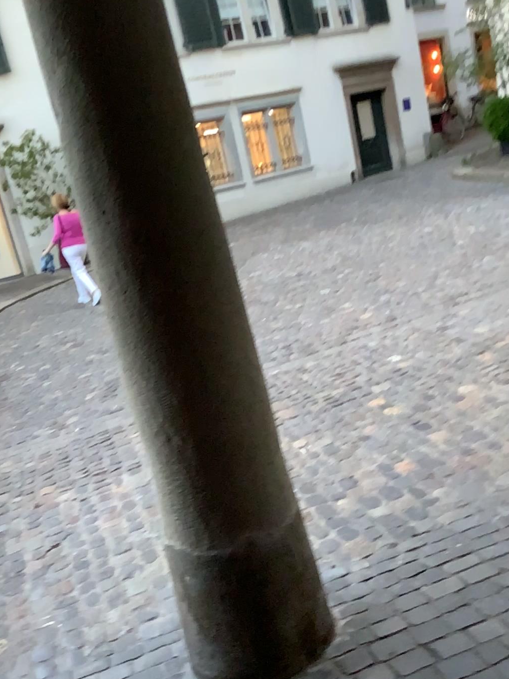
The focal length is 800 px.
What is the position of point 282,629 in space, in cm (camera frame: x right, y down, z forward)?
(8, 82, 222)

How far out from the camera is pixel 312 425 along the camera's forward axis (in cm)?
427

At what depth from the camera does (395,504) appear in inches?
122

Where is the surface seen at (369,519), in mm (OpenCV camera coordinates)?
(441, 693, 3036)

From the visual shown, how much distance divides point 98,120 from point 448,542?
179cm

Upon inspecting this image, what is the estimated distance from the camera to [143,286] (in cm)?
203

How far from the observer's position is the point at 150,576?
310 centimetres

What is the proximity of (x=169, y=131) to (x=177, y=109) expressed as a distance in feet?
0.22

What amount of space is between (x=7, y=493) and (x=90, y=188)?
9.79 feet

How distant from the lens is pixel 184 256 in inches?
79.4

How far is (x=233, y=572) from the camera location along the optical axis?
2178mm

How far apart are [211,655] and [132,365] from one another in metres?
0.87

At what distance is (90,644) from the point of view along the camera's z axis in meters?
2.70

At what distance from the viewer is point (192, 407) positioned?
209 cm

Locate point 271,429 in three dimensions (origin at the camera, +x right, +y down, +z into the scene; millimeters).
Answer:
(47, 250, 2206)

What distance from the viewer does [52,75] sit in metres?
1.99
